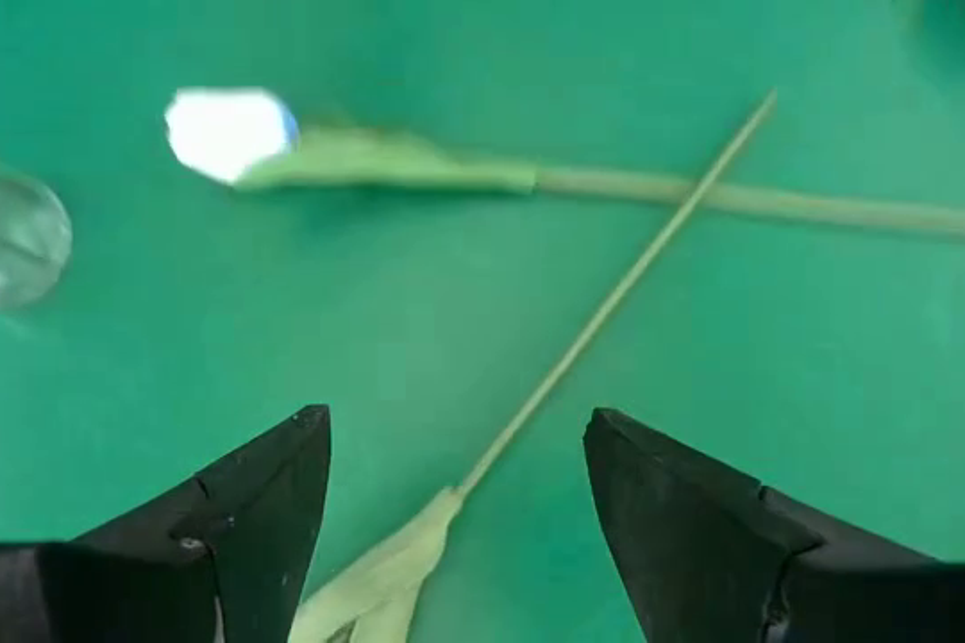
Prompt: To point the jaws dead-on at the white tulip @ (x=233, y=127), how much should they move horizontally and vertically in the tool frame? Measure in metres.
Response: Shift 0.078 m left and 0.052 m up.

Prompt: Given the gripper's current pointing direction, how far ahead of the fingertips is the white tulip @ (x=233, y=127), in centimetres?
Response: Estimated 13.5 cm.

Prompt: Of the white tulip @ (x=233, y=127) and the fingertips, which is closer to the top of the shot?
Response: The white tulip @ (x=233, y=127) is nearer the top of the shot than the fingertips.

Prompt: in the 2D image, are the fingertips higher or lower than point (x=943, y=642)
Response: The fingertips are higher in the 2D image.

